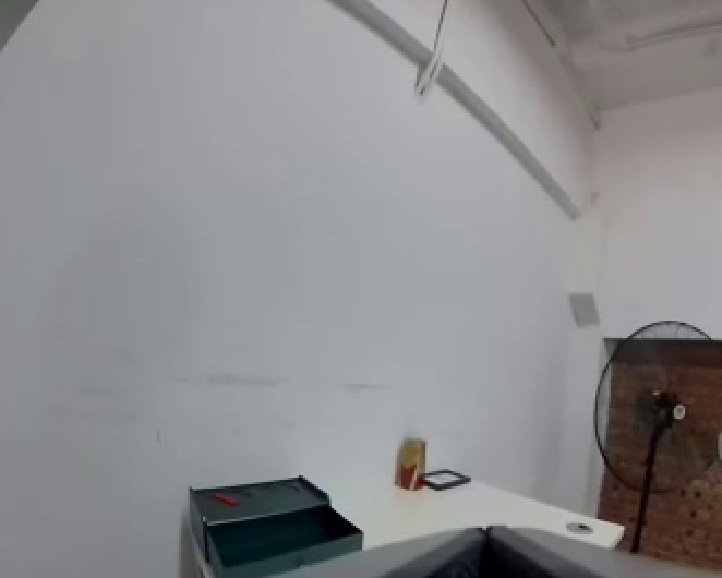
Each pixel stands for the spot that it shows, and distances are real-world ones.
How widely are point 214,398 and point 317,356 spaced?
241 mm

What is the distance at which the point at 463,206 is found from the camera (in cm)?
112.2

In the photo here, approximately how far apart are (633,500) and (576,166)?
6.807 ft

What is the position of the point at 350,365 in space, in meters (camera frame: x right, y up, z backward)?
(-0.031, -0.186, -0.822)

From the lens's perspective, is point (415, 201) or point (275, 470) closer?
point (275, 470)

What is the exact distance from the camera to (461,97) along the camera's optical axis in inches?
45.85

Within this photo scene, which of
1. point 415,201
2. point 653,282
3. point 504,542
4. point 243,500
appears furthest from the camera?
point 653,282

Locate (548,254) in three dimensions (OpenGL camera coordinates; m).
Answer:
(0.895, 0.211, -1.465)

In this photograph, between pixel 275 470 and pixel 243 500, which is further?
pixel 275 470

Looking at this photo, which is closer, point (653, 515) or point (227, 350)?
point (227, 350)

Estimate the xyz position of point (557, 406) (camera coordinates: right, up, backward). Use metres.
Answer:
(1.010, -0.595, -1.428)

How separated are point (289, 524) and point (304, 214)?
0.649 metres

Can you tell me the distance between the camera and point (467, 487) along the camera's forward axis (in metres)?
0.814

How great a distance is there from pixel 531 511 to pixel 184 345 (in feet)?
2.926

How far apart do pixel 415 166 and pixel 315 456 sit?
33.82 inches

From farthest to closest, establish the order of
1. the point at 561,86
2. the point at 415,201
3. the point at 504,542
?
the point at 561,86
the point at 415,201
the point at 504,542

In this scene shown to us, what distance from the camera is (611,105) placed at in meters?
1.860

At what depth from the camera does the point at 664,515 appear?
40.36 inches

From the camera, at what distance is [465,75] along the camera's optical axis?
3.637ft

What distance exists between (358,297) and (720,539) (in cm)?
226.4

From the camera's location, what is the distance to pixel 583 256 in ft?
5.265

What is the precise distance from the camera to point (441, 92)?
3.660ft

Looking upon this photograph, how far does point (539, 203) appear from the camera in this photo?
145.4 cm
